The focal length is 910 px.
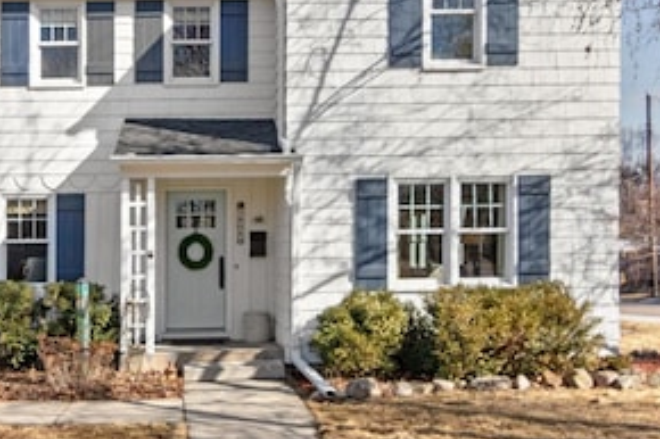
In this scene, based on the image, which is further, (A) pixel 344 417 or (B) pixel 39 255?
(B) pixel 39 255

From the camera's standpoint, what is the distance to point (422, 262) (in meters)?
12.9

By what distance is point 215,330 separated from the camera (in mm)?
13482

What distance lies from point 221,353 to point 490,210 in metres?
4.15

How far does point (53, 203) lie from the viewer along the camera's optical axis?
42.6 ft

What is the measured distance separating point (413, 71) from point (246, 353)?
444 centimetres

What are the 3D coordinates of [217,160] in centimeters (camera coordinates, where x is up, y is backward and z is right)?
(78, -1196, -149)

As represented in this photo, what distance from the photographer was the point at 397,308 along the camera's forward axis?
1213 cm

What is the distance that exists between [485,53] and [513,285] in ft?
10.3

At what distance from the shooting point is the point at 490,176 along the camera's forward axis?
42.2 ft

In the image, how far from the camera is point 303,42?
40.4 ft

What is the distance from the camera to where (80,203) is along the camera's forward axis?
13.0m

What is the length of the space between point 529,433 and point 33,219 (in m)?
7.65

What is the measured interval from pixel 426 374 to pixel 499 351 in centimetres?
93

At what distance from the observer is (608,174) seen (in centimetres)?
1301

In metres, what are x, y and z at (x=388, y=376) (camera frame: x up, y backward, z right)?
(-1.96, -12.02, 0.69)

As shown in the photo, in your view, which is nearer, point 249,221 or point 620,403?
point 620,403

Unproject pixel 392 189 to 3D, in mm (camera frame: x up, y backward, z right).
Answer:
(420, -12666, 822)

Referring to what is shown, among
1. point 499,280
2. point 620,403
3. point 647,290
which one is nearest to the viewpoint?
point 620,403

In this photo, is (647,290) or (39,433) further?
(647,290)

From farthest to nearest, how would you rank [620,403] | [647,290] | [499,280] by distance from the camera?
[647,290] → [499,280] → [620,403]

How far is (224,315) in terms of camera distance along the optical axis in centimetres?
1348

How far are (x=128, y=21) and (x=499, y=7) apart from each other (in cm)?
530
